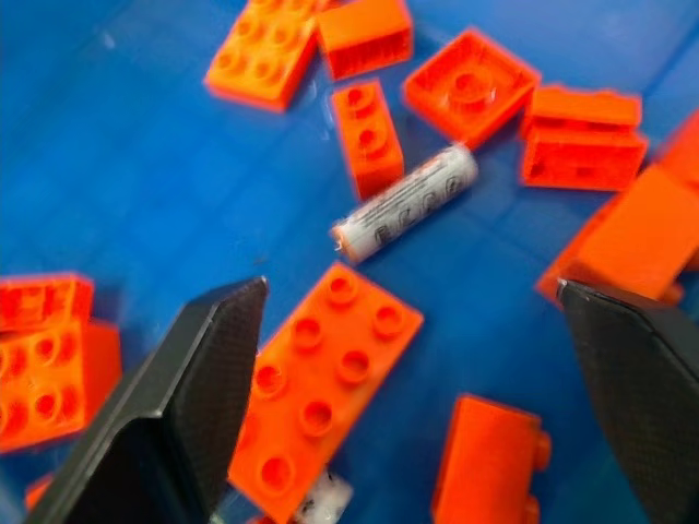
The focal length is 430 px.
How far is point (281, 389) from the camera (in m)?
0.11
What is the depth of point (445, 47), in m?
0.15
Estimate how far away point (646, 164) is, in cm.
13.8
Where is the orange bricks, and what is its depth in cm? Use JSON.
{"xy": [324, 388], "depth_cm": 11.3}
